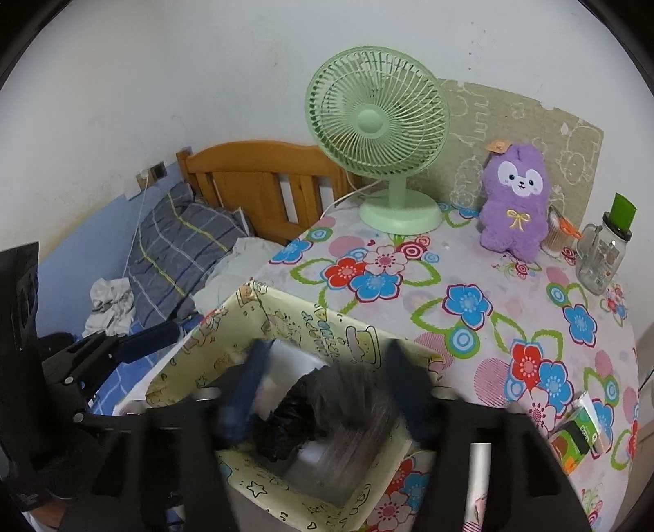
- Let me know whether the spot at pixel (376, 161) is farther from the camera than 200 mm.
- Yes.
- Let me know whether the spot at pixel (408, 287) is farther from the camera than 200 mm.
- Yes.
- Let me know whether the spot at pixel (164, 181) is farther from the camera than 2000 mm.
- No.
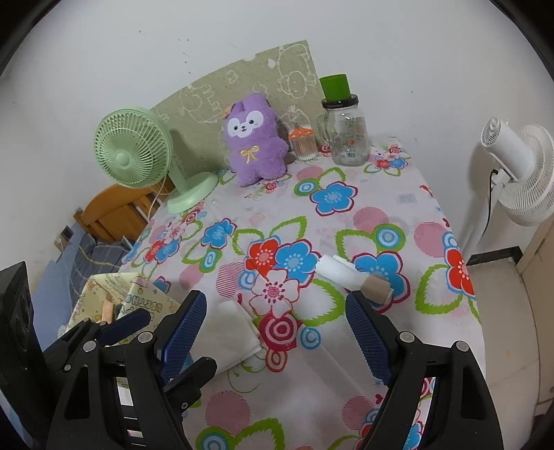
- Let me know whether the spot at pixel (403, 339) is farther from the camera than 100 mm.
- No.
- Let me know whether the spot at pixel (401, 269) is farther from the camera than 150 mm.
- Yes.
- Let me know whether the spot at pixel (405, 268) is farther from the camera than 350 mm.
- No.
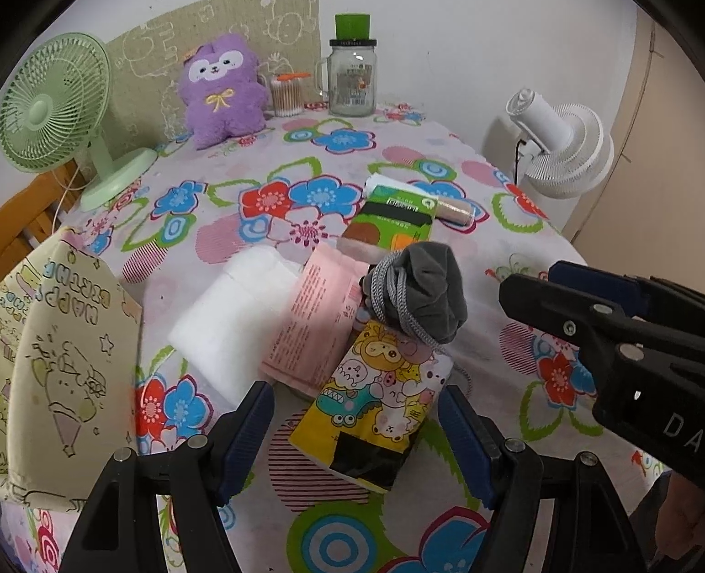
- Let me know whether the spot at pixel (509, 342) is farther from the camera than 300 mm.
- No.
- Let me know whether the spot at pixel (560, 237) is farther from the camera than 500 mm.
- No.
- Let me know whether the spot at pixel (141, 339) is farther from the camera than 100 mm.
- Yes.
